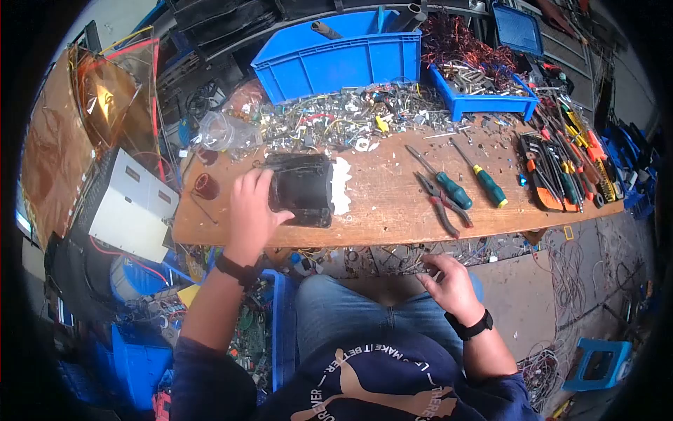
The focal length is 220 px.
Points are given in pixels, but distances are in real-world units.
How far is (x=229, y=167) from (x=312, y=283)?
1.393 ft

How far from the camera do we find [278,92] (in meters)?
0.563

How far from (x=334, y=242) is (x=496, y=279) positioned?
0.961 m

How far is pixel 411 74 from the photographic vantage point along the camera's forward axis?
1.686 ft

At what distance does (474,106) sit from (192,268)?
4.161ft

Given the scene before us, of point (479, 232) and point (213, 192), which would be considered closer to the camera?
point (479, 232)

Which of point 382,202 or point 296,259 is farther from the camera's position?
point 296,259

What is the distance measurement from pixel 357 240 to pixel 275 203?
0.167m

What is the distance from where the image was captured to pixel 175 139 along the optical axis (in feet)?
4.350

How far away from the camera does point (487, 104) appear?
0.420 metres

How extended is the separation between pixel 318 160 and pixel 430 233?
0.247 metres

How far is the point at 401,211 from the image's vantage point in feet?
1.354

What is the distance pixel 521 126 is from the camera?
0.432 metres

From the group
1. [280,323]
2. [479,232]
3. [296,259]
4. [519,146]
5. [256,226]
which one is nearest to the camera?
[256,226]

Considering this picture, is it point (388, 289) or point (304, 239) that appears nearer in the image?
point (304, 239)

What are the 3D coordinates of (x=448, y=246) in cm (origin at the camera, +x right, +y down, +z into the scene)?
(53.9, 19.2, 102.1)

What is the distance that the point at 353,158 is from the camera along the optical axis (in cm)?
48.2

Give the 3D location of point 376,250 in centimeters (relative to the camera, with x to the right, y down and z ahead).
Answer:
(16.3, 21.1, 109.4)

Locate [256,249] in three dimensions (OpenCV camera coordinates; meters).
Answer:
(-0.138, 0.063, 0.311)

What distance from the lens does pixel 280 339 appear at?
631 mm

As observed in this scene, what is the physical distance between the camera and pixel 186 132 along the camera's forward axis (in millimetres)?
1305

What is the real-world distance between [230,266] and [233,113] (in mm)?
550

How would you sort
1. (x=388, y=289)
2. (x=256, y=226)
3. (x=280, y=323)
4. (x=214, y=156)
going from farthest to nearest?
1. (x=388, y=289)
2. (x=280, y=323)
3. (x=214, y=156)
4. (x=256, y=226)
